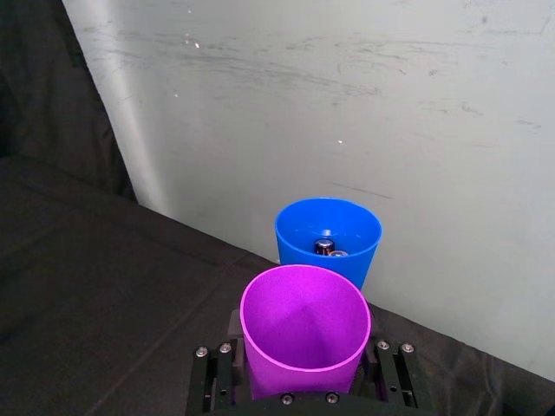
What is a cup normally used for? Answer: A cup is normally used for holding drinks.
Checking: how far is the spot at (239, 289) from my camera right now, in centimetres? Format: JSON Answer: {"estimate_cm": 39.8}
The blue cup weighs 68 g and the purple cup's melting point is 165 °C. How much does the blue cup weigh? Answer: 68 g
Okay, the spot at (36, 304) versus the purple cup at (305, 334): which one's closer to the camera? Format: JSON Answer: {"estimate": "purple cup at (305, 334)"}
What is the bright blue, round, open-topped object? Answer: Cup
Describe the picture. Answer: A gripper is at a purple cup, with a blue cup holding small items behind it, on black fabric beside a grey panel.
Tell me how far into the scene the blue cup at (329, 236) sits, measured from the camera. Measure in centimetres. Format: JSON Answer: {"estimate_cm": 24.1}
